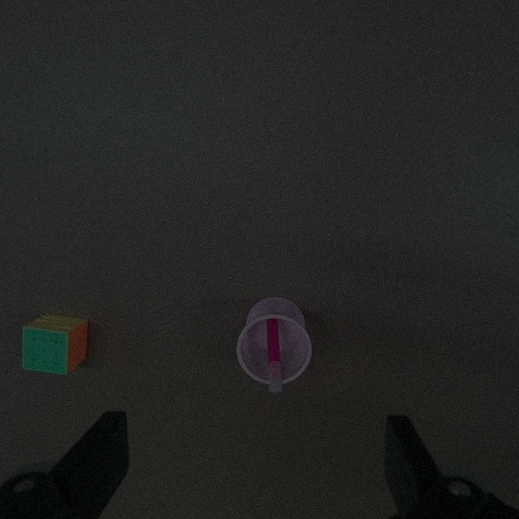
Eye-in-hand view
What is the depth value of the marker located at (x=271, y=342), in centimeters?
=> 55.5 cm
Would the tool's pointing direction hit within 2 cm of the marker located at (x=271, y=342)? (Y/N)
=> N
